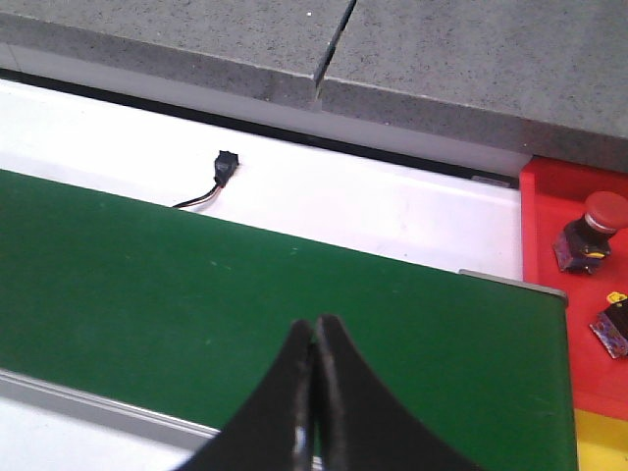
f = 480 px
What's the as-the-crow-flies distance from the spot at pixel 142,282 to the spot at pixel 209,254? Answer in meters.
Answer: ~0.049m
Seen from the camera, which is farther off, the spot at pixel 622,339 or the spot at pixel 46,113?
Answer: The spot at pixel 46,113
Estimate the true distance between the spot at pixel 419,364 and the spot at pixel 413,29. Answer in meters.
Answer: ~0.367m
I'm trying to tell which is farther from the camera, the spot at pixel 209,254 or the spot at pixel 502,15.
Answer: The spot at pixel 502,15
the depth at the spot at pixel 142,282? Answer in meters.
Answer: ~0.339m
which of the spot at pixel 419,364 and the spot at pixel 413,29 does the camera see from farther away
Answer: The spot at pixel 413,29
